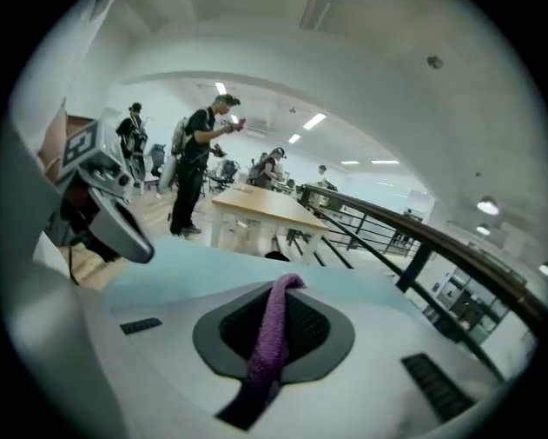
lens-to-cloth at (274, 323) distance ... 0.074 meters
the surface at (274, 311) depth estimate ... 0.080 meters
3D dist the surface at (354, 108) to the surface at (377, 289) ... 2.151 meters
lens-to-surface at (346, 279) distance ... 0.352 meters
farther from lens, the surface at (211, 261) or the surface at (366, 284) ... the surface at (366, 284)
